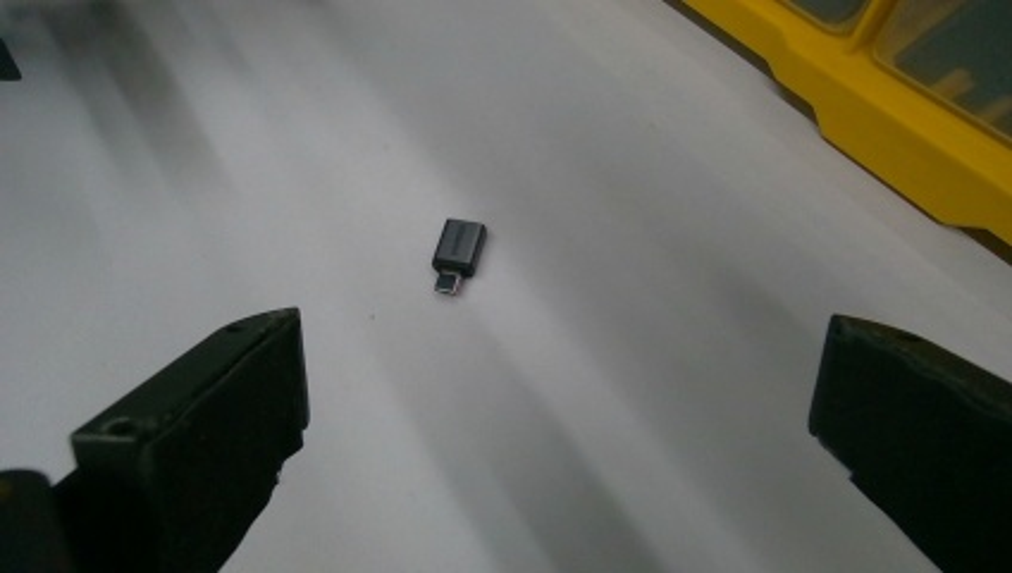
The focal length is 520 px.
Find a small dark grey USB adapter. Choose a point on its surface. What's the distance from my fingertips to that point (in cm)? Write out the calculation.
Where the fingertips would meet: at (545, 326), depth ≈ 11.2 cm
Small dark grey USB adapter: at (461, 239), depth ≈ 17.8 cm
Ahead = object depth − fingertip depth = 17.8 − 11.2 = 6.6 cm
Right of the fingertips ≈ -2.3 cm
Down from the fingertips ≈ -2.5 cm
Distance = √(ahead² + right² + down²) = √(6.6² + (-2.3)² + (-2.5)²) = 7.4 cm
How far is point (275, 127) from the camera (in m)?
0.221
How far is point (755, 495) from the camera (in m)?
0.142
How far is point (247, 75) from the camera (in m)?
0.237
